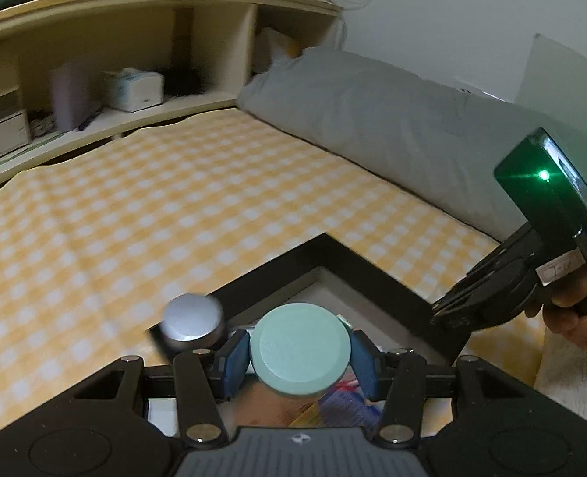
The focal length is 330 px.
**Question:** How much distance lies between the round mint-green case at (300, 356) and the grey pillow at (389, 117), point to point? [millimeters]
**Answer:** Around 547 mm.

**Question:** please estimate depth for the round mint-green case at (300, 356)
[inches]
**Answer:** I'd estimate 5.1 in.

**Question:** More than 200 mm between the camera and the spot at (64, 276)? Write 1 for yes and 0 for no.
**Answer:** 1

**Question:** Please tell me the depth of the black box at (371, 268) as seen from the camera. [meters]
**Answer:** Roughly 0.295 m.

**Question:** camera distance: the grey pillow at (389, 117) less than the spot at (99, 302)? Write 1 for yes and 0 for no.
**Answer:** 0

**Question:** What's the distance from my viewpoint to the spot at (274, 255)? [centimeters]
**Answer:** The camera is 38.4 cm from the spot at (274, 255).

